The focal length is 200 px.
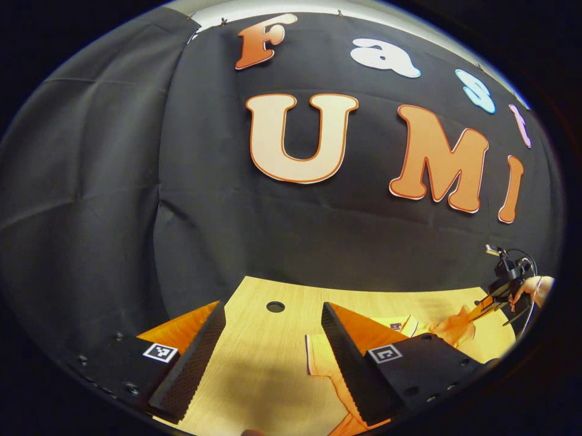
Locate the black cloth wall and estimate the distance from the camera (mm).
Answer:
[128,200], 391 mm

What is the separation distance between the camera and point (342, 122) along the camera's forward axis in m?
0.468

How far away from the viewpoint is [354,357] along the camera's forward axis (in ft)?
0.227

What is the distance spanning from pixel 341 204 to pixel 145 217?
59.4cm

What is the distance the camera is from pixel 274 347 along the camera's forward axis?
1.206 ft

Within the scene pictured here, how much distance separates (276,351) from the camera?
35.6 cm

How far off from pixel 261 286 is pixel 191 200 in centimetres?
41.0

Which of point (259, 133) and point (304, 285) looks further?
point (304, 285)

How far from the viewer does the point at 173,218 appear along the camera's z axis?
1.777 ft

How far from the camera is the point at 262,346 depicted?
0.367 m

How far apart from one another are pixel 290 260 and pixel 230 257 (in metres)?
0.212

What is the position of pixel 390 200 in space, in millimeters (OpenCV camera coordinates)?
(291, -58, 511)

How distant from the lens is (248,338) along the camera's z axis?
391 millimetres

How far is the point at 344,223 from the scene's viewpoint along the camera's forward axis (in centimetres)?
58.0

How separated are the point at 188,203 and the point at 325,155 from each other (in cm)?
44.7

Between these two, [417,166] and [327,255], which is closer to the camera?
[417,166]

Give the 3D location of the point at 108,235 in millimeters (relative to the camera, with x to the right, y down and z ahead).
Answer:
(-467, 49, 333)
